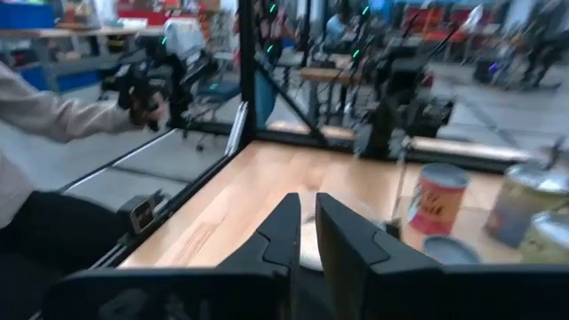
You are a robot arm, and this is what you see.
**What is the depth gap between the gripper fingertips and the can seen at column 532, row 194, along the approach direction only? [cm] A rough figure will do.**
about 23 centimeters

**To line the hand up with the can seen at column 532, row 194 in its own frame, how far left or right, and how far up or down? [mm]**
right by 303 millimeters, down by 112 millimeters

